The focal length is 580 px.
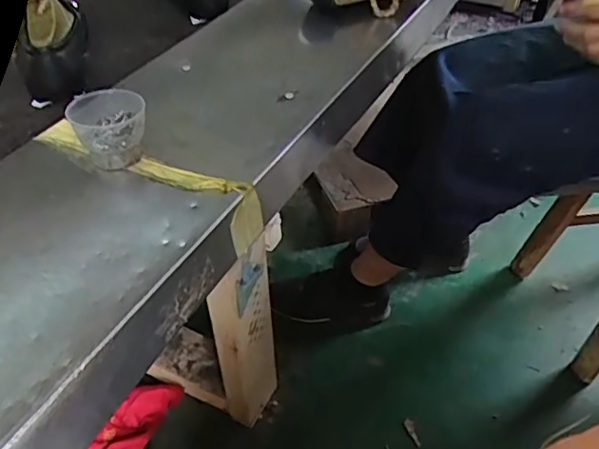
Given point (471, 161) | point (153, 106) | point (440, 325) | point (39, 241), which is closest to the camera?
point (39, 241)

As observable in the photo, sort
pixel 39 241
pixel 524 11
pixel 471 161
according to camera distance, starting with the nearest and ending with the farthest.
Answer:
pixel 39 241
pixel 471 161
pixel 524 11

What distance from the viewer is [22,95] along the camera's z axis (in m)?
0.688

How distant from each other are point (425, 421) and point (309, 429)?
21.5cm

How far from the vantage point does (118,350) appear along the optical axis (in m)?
0.378

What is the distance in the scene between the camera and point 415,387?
1114 millimetres

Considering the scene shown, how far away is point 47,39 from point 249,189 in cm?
32.6

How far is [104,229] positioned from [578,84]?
68.4 cm

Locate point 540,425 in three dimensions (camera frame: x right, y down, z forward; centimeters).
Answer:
(45.1, 37.6, 107.9)

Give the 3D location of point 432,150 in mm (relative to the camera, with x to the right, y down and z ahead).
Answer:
(208, -115, 902)

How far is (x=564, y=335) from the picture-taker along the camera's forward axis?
1197 millimetres

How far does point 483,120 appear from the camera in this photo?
88.4 centimetres

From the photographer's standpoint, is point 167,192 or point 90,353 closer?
point 90,353

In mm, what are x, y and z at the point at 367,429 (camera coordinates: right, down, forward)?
(124, 373, 1049)

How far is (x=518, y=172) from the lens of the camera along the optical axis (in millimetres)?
861

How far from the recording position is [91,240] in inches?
17.30

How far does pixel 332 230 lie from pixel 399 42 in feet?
2.098

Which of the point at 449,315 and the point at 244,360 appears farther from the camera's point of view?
the point at 449,315

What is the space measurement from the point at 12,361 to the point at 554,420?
3.323ft

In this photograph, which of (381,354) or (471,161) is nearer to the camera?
(471,161)

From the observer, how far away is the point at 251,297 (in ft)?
2.800

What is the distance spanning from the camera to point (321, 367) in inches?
44.59

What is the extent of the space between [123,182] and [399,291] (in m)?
0.896
